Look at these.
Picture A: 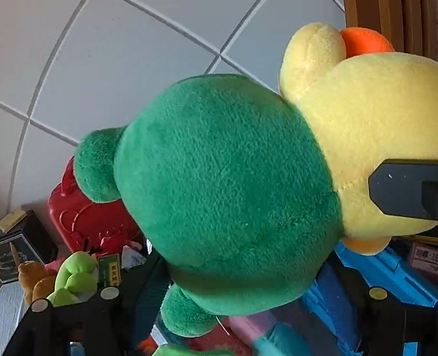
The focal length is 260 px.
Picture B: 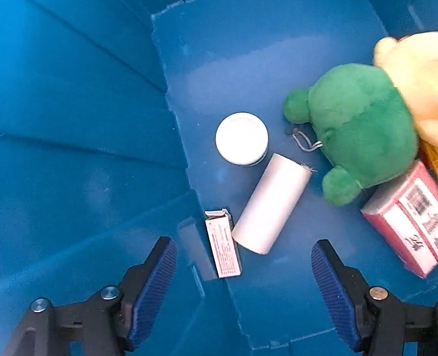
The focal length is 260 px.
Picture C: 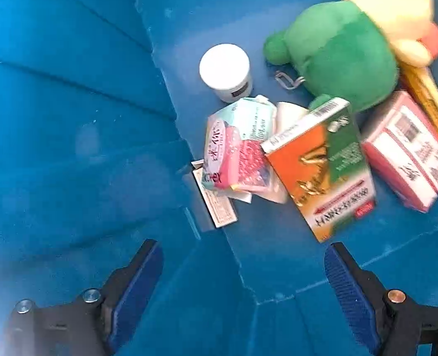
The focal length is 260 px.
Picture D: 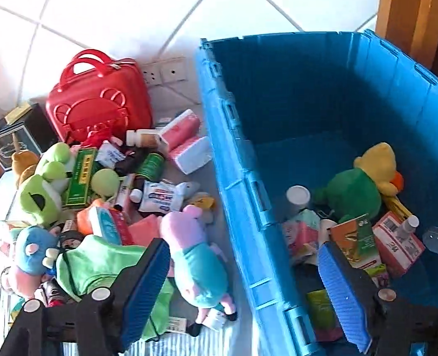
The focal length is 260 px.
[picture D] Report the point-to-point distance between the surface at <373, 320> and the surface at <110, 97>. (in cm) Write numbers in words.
Fifty-nine centimetres
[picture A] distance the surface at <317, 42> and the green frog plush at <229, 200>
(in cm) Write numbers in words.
Seven centimetres
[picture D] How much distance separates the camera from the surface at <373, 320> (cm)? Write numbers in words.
Six centimetres
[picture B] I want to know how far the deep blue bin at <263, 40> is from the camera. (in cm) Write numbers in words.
Twenty-five centimetres
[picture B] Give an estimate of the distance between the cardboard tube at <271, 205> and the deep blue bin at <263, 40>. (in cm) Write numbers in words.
Eighteen centimetres
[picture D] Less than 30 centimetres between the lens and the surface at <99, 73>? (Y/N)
N
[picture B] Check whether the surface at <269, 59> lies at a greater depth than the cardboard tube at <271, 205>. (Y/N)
Y
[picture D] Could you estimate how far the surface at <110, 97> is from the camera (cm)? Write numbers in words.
Fifty-two centimetres
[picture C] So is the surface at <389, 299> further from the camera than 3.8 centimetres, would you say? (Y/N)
Y
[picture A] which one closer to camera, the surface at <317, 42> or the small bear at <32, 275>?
The surface at <317, 42>
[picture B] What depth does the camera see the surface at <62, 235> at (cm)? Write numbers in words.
Eleven centimetres
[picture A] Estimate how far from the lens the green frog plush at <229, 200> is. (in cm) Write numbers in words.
Eight centimetres
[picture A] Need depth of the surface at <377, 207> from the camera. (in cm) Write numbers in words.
Eight centimetres
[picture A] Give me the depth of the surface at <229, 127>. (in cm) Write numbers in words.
Eight centimetres
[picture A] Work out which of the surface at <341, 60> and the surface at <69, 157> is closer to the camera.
The surface at <341, 60>
